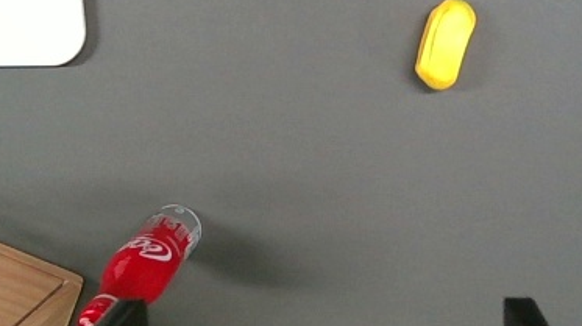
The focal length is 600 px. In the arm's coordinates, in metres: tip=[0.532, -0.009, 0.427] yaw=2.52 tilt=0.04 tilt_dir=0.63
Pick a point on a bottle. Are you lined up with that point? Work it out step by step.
Bottle: at (147, 262)
Spot straight below the gripper: (353, 87)
Gap right in the picture ~ -0.174 m
Gap up in the picture ~ -0.132 m
Picture right, in the arm's axes = (cos(yaw), sin(yaw)) = (cos(2.52), sin(2.52)) = (-0.813, 0.582)
Picture up, in the arm's axes = (-sin(yaw), cos(yaw)) = (-0.582, -0.813)
Move = gap right * picture right + gap up * picture up = -0.174 * (-0.813, 0.582) + (-0.132) * (-0.582, -0.813) = (0.218, 0.006) m
New position = tip + move = (0.532, -0.009) + (0.218, 0.006) = (0.750, -0.003) m
Distance to move = sqrt(0.218**2 + 0.006**2) = 0.218 m
Lined up (within 0.02 m)? 0.218 >= 0.02, so no
